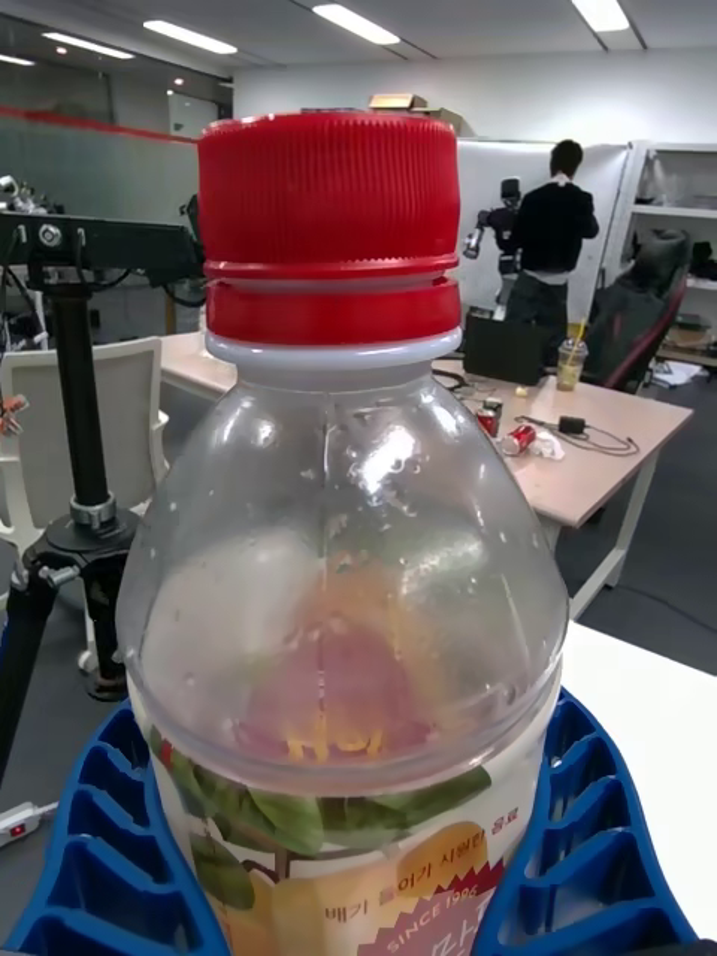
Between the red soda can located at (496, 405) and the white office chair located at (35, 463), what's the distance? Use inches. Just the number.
47.9
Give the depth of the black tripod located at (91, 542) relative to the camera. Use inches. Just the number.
23.4
